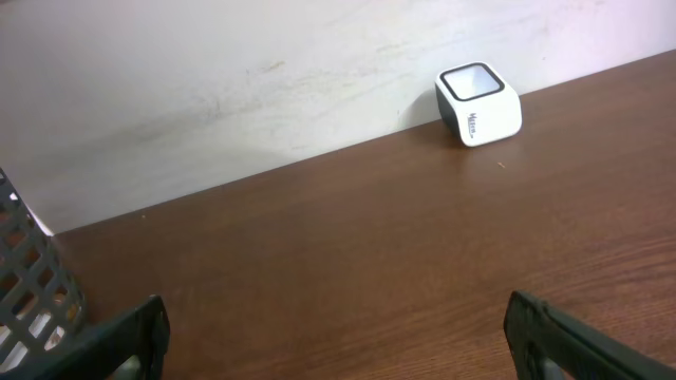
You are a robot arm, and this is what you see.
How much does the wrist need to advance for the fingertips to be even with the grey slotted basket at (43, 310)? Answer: 6.1 inches
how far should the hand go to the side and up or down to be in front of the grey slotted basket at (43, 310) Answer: 10.5 inches left, 6.3 inches down
